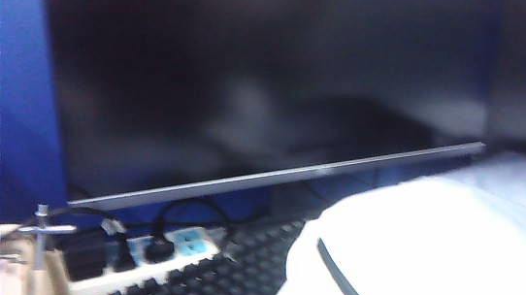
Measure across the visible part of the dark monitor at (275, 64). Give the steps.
Physical size ≈ 59.2 cm
Endpoints: (53, 64), (493, 64)
Size in pixels = 493 − 53 = 440 px
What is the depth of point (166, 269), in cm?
55.2
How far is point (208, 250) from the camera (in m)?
0.600
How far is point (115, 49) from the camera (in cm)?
44.4
